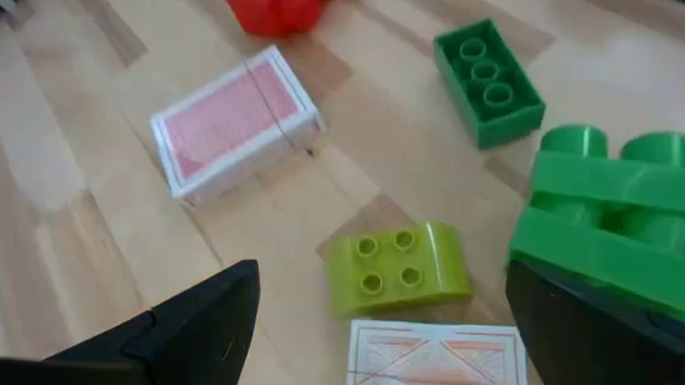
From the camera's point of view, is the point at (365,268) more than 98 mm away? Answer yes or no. yes
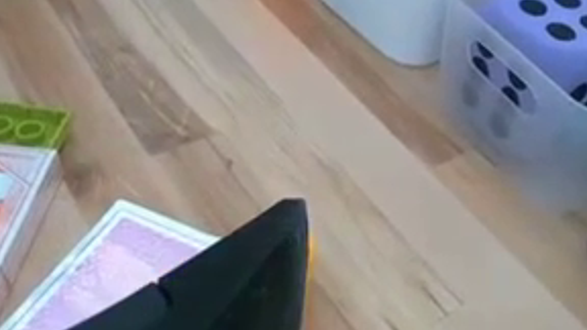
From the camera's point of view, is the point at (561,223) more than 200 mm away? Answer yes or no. yes
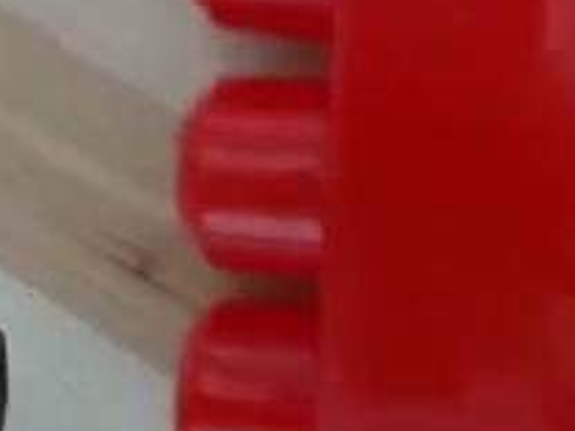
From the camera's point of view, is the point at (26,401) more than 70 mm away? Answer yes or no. yes
